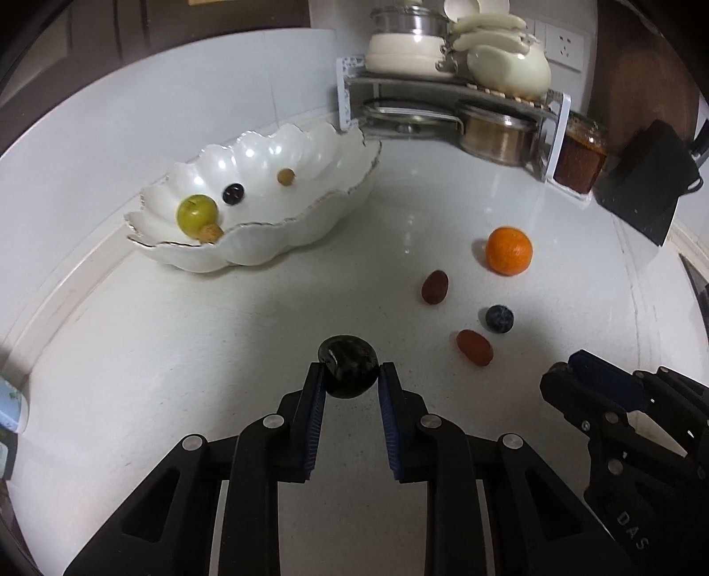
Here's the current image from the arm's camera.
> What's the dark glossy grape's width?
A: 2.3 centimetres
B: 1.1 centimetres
A
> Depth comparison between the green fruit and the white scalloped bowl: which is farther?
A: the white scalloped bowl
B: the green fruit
B
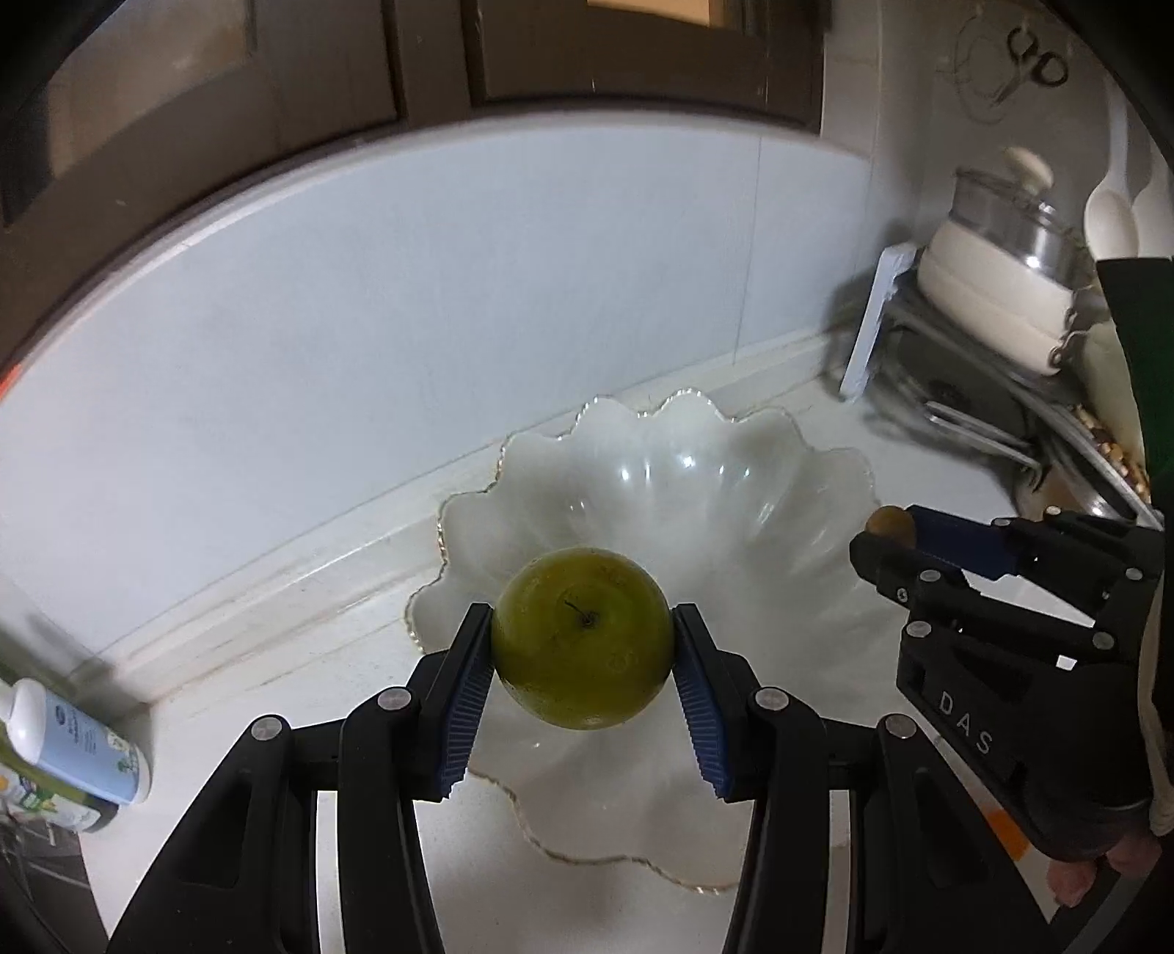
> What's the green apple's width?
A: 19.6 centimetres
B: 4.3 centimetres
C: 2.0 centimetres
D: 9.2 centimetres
B
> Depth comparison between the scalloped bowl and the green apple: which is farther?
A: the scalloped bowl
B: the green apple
A
